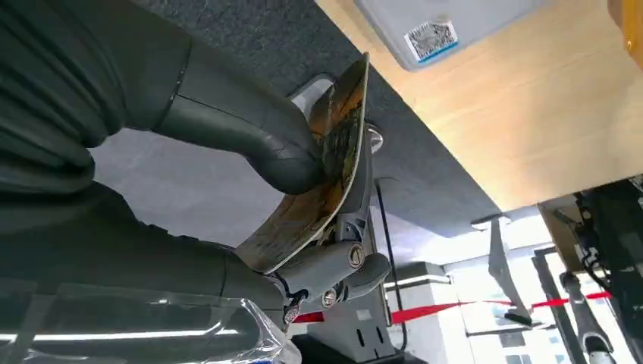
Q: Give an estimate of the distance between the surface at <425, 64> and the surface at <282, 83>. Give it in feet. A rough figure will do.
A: approx 4 feet
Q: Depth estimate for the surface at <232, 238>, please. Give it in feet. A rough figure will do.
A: Roughly 10 feet from the viewpoint.
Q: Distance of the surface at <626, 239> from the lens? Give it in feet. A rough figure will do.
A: It's 2 feet away.
